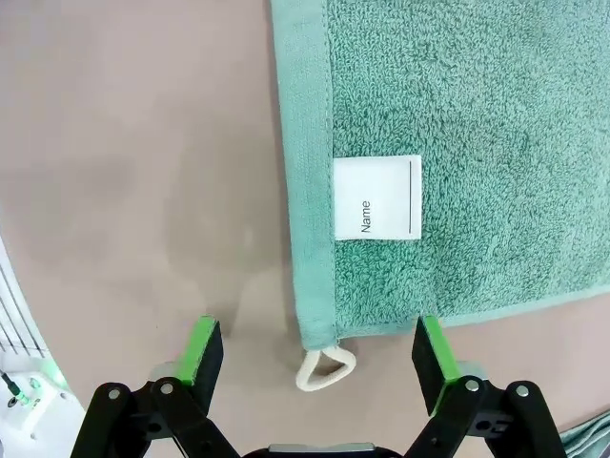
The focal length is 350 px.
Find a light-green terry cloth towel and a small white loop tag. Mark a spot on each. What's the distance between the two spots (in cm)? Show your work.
Light-green terry cloth towel: pixel (490, 91), depth ≈ 11.2 cm
Small white loop tag: pixel (310, 382), depth ≈ 16.1 cm
Difference across the image ≈ 14.6 cm
Depth difference = 16.1 − 11.2 = 4.9 cm
Total distance = √(difference across the image² + depth difference²) = √(14.6² + 4.9²) = 15.4 cm
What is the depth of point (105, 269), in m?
0.135
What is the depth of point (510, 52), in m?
0.105
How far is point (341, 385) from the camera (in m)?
0.167
